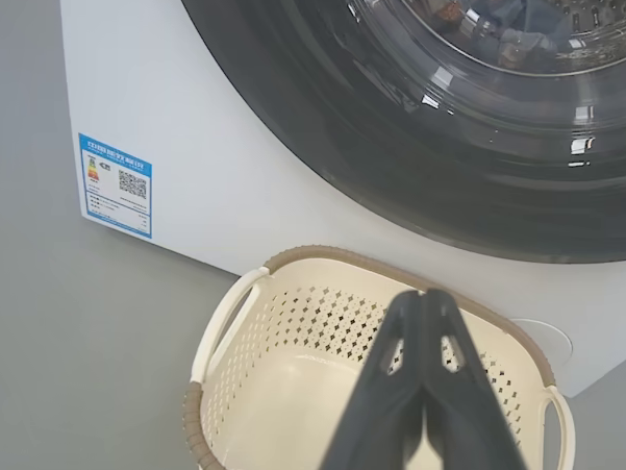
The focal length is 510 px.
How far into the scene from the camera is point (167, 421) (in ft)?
1.569

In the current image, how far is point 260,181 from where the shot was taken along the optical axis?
0.465 meters

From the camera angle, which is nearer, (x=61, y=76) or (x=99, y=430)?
(x=99, y=430)

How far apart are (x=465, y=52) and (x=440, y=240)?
0.142 meters

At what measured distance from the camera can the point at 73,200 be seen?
61.2 cm

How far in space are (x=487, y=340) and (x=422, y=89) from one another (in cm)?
26.0

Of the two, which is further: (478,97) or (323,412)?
(323,412)

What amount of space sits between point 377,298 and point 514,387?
0.156 m

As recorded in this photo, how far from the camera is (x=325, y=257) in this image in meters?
0.471

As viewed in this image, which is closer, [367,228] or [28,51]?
[367,228]

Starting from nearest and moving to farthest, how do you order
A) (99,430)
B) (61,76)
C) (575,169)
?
1. (575,169)
2. (99,430)
3. (61,76)

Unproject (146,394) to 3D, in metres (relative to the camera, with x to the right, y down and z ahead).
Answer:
(-0.140, 0.139, 0.490)

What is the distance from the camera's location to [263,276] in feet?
1.426

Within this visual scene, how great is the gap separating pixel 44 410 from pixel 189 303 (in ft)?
0.486

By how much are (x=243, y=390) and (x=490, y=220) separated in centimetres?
28.8

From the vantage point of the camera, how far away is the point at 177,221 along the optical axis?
1.757 feet

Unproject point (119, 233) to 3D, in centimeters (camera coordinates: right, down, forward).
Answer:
(-20.0, -0.1, 60.2)

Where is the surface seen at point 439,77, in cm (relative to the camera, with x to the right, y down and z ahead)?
(8.8, -11.1, 34.6)

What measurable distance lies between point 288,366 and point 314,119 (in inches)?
11.17

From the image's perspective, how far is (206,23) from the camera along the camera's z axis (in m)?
0.340

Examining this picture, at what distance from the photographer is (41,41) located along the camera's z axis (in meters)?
0.724

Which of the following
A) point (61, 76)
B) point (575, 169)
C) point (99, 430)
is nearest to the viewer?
point (575, 169)

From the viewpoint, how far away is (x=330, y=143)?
36.5 centimetres
